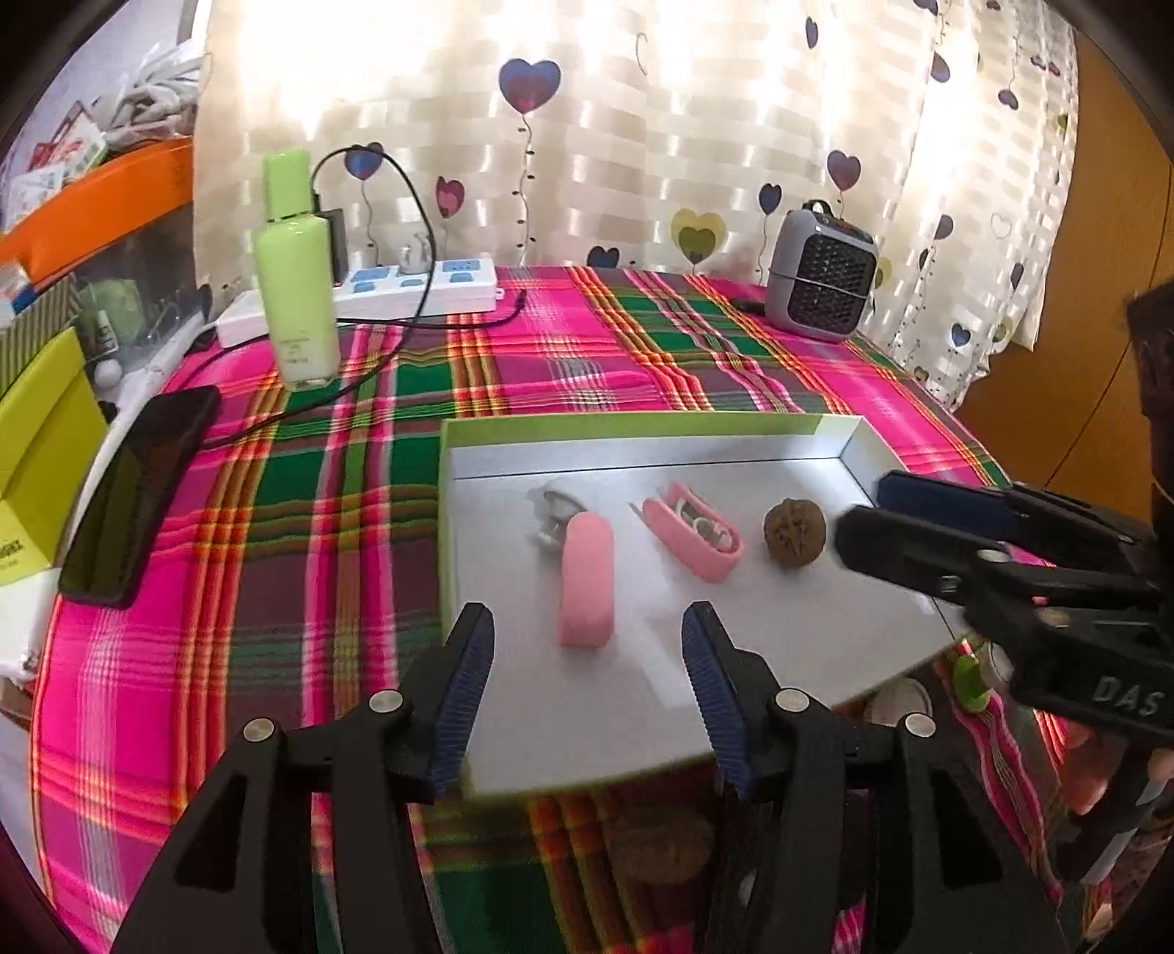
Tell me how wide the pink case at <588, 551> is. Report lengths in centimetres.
Around 1.8cm across.
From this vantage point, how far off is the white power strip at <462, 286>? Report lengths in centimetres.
It's 32.3cm away.
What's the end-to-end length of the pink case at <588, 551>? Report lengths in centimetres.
around 4.9cm
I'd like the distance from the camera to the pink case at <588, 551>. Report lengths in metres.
Close to 0.160m.
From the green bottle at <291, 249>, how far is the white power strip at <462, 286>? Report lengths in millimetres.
158mm or so.
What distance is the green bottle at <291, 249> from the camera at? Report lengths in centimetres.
Roughly 18.2cm from the viewpoint.
